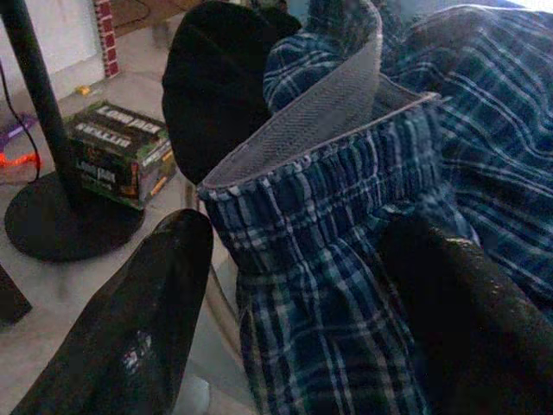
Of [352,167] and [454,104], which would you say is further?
[454,104]

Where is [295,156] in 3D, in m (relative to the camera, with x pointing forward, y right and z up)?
(0.085, 0.004, 0.012)

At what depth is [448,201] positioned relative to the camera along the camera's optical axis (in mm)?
100

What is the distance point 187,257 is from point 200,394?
1.904 feet

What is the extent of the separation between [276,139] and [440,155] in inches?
1.83

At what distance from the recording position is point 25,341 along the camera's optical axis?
0.646 metres

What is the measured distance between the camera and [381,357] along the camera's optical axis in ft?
0.288

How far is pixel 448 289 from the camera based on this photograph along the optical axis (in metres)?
0.070

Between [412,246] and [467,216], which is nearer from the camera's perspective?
[412,246]

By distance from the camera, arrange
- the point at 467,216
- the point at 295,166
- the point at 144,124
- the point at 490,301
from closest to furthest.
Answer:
1. the point at 490,301
2. the point at 295,166
3. the point at 467,216
4. the point at 144,124

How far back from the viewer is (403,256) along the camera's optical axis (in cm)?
9.0

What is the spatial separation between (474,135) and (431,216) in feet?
0.167

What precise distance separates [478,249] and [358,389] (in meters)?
0.046

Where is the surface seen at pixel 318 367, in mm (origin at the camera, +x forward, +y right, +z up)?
(92, 10, -42)

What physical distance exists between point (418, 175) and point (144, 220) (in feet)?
2.816

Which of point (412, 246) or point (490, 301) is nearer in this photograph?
point (490, 301)

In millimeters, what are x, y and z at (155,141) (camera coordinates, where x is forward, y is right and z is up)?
(882, -314, 166)

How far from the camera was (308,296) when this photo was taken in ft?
0.297

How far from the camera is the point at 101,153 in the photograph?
0.822 meters

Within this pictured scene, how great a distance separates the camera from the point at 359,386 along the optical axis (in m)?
0.089

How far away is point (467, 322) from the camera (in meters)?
0.064

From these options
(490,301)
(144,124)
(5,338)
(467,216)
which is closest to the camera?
(490,301)

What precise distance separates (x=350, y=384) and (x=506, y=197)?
79mm
